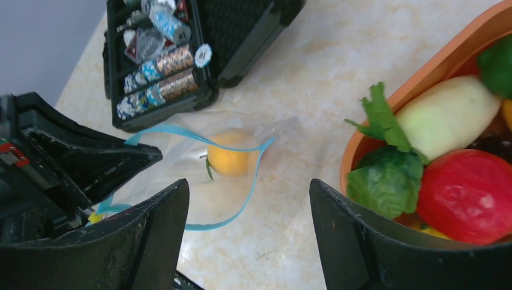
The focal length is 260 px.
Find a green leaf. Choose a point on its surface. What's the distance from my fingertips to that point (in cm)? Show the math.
Where the fingertips would meet: pixel (249, 183), depth: about 14.9 cm
Green leaf: pixel (384, 179), depth: about 22.6 cm
Forward = object depth - fingertip depth = 22.6 - 14.9 = 7.7 cm
Right of the fingertips: about 11.6 cm
Down from the fingertips: about 0.8 cm
Distance = sqrt(forward^2 + right^2 + down^2) = sqrt(7.7^2 + 11.6^2 + 0.8^2) = 13.9 cm
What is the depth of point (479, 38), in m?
0.239
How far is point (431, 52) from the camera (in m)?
0.393
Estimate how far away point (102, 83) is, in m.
0.603
